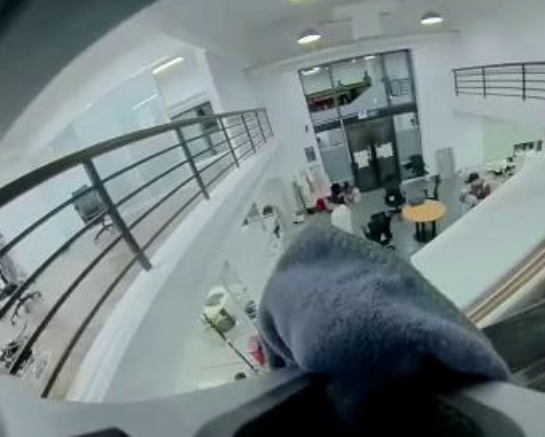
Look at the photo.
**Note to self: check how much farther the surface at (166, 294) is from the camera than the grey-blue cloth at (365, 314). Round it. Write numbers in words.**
One hundred forty-seven centimetres

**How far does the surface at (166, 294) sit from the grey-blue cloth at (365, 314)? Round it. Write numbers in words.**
One hundred sixty-nine centimetres

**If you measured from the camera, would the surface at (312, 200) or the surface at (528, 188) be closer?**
The surface at (528, 188)

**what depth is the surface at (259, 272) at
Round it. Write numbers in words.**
Three hundred ninety centimetres

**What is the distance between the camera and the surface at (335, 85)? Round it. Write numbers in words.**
Seven hundred five centimetres

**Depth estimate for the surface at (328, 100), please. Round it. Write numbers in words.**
Seven hundred twenty-six centimetres

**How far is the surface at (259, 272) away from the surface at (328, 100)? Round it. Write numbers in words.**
Five hundred ninety-seven centimetres

